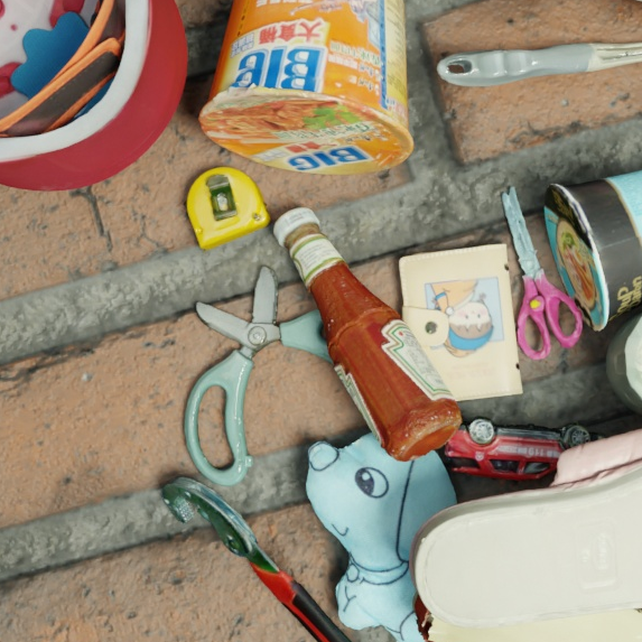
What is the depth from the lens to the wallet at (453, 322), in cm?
77.5
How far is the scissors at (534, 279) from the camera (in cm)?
76.9
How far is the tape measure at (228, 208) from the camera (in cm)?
78.5
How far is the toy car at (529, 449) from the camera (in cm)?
75.2
